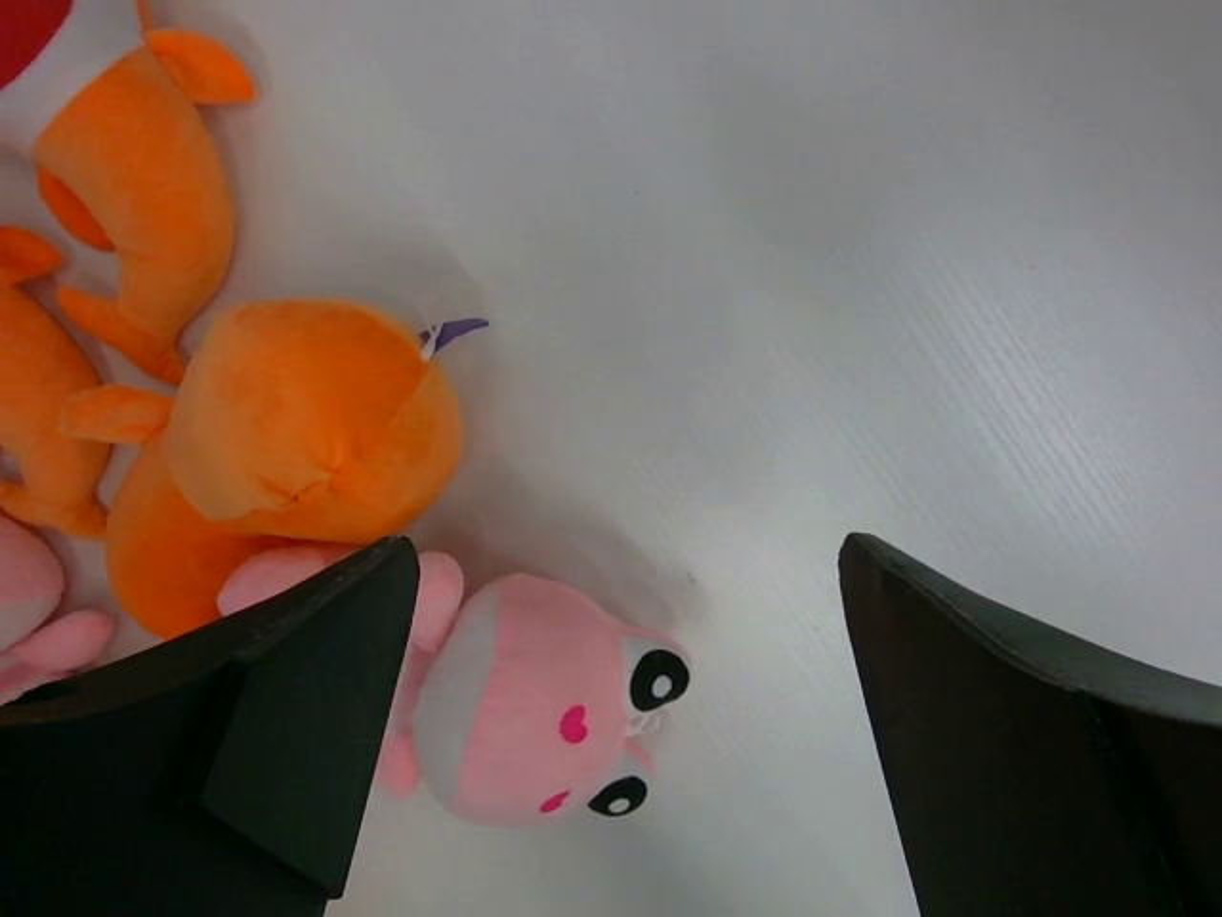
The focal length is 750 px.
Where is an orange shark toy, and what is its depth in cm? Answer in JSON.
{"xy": [312, 428], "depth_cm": 27.9}
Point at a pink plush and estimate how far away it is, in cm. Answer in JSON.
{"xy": [527, 696], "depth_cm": 30.0}
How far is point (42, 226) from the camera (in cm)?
37.9
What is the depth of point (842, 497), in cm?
36.1
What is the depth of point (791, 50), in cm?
34.7
